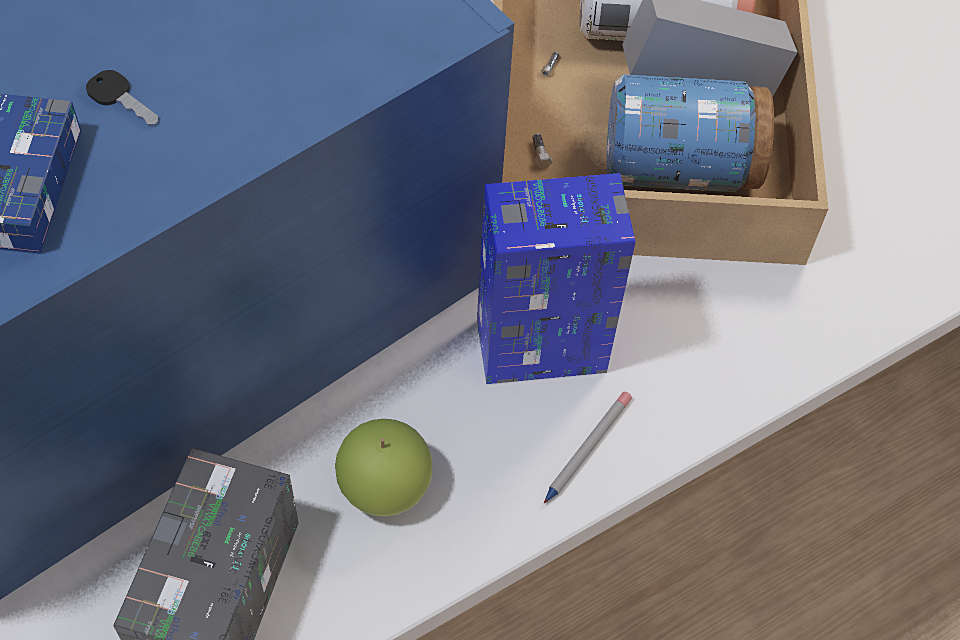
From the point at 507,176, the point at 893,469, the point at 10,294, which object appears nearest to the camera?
the point at 10,294

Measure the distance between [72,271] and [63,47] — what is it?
0.166 meters

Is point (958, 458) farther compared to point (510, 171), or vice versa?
point (958, 458)

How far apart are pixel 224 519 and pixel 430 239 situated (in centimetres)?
24.3

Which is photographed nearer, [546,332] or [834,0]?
[546,332]

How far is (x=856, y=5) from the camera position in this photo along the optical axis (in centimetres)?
129.4

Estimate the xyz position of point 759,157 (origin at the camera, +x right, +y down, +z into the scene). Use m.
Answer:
(0.217, -0.126, 1.112)

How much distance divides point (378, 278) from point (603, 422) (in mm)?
198

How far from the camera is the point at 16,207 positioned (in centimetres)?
77.1

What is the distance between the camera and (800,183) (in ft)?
3.756

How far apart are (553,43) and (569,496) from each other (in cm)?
43.3

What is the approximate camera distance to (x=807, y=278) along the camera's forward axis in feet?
3.720

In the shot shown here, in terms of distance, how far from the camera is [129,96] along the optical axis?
2.778 ft

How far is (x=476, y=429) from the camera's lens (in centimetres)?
105.2

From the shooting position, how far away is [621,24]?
120.6 cm

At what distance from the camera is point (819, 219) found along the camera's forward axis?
1.088 metres

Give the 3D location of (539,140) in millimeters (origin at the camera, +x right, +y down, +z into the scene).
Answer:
(49, -148, 1183)
